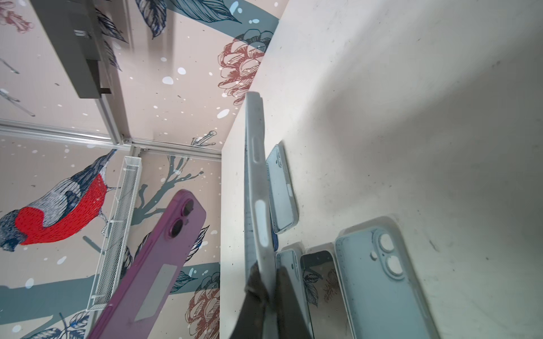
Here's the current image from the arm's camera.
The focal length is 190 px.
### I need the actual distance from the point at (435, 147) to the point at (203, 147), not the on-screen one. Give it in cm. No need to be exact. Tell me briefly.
89 centimeters or so.

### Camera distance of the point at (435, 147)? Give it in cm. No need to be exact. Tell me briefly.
15 centimeters from the camera.

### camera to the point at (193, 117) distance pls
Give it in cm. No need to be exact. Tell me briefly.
About 74 centimeters.

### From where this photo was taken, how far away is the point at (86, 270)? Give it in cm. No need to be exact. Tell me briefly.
About 62 centimeters from the camera.

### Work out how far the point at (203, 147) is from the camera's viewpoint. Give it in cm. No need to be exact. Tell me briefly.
Close to 91 centimeters.

